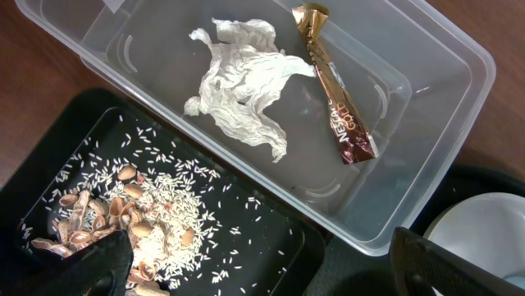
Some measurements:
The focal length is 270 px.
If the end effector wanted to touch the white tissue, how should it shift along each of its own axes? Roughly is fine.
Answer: 2 centimetres to the left, 1 centimetre up and 18 centimetres forward
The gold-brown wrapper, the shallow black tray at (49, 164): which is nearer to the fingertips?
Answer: the gold-brown wrapper
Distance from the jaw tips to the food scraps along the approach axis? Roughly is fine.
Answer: 14 centimetres
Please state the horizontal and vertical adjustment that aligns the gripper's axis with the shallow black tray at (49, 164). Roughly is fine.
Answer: 21 centimetres to the left, 5 centimetres down
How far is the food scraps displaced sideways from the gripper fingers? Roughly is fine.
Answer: 11 centimetres to the left
